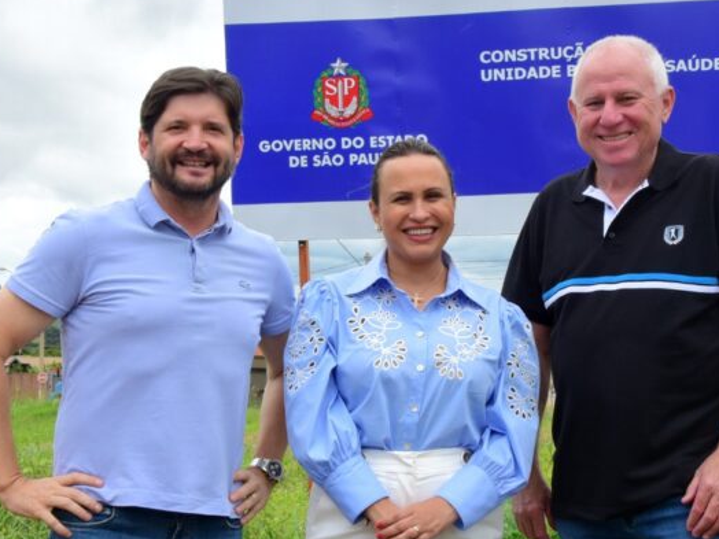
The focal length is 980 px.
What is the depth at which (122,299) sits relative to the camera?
2630 millimetres

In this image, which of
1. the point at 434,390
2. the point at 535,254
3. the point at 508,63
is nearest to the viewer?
the point at 434,390

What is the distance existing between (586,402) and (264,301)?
999mm

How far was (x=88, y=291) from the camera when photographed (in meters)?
2.65

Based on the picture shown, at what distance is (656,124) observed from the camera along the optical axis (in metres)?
2.85

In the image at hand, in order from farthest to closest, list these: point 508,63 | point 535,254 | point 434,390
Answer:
point 508,63, point 535,254, point 434,390

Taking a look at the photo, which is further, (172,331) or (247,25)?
(247,25)

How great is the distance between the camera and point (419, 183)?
2756mm

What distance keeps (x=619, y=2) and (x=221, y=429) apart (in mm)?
3906

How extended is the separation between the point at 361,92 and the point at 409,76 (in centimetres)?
29

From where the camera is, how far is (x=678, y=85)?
17.9 ft

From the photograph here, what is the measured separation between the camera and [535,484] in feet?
10.4

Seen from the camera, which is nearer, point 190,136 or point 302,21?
point 190,136

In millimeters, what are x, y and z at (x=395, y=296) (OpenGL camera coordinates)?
(105, -79, -2801)

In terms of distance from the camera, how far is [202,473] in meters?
2.67

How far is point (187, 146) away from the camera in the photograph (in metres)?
2.72

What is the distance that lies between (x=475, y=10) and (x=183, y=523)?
382cm

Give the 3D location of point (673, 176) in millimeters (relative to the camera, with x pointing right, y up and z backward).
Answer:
(926, 276, -2834)

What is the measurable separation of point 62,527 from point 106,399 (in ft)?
1.12

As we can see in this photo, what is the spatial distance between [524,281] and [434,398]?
2.37 feet

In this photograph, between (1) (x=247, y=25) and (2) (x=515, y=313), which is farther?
(1) (x=247, y=25)

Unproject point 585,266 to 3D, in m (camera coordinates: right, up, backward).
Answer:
(0.67, 0.01, -2.88)

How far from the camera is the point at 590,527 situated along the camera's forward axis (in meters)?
2.93
